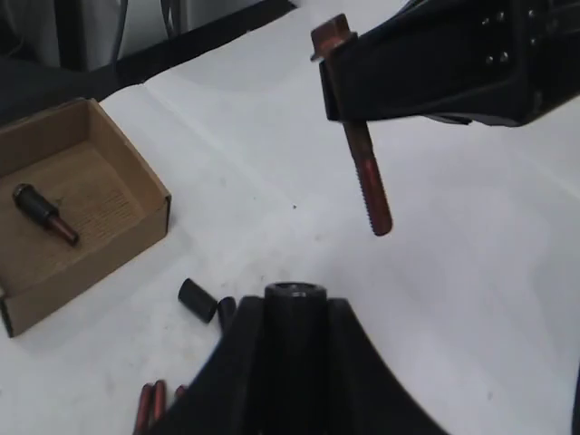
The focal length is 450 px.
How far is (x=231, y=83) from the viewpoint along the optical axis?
0.627 metres

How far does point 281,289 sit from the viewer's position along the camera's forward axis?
104 millimetres

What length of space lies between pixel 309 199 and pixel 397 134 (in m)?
0.177

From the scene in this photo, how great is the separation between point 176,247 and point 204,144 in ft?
0.509

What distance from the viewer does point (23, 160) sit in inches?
17.44

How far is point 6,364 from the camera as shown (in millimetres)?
323

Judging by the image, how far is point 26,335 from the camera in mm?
342

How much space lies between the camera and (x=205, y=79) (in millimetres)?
618

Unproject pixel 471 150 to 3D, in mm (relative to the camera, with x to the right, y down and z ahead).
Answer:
(243, -64, 604)

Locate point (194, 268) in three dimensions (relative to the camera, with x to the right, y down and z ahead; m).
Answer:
(-0.089, 0.065, 0.416)

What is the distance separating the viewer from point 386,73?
177mm

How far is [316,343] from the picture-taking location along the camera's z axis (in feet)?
0.329

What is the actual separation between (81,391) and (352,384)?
0.305 m

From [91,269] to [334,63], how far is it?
0.281 meters

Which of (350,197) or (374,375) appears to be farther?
(350,197)

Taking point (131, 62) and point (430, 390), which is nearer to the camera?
point (430, 390)

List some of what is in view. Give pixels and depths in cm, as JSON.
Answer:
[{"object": "sleeve", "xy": [295, 290], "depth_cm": 10.4}, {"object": "bolt", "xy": [366, 173], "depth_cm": 18.9}]
